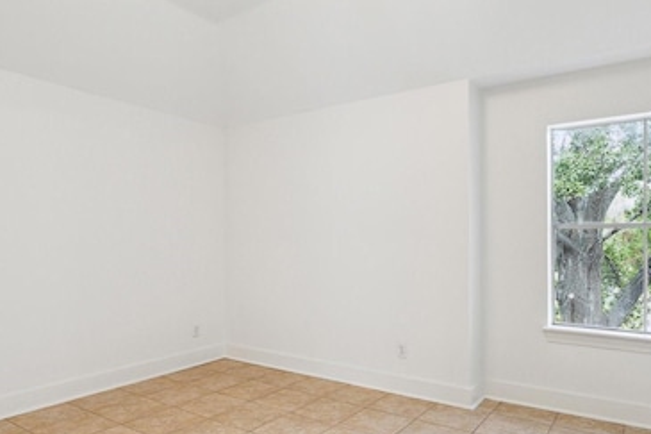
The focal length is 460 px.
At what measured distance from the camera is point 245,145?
16.7 ft

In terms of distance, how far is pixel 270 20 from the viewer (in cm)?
385

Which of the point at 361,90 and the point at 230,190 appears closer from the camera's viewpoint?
the point at 361,90

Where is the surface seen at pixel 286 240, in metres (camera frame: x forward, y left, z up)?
(4.68, 0.39, -0.26)

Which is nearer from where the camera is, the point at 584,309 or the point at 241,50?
the point at 584,309

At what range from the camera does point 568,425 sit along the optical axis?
3063 mm

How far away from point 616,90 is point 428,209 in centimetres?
156

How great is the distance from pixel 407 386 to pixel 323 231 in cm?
162

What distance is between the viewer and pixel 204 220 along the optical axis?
4981mm

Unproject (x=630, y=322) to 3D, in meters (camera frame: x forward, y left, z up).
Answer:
(3.27, -2.27, -0.79)

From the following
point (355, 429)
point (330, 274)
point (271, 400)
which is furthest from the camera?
point (330, 274)

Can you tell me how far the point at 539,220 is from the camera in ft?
11.6

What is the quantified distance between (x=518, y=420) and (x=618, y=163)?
205 cm

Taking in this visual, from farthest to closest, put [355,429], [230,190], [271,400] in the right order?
1. [230,190]
2. [271,400]
3. [355,429]

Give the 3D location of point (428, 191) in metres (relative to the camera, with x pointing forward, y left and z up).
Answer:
(3.76, -0.86, 0.19)

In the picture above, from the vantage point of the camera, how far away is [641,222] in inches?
128

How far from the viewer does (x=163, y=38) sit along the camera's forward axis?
3.93 m

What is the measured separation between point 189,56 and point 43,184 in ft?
5.39

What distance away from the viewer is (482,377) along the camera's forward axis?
11.9 feet

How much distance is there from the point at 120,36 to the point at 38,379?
109 inches

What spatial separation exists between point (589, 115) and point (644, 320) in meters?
1.55

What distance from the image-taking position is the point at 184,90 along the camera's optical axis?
451 centimetres

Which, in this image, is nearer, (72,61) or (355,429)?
(355,429)
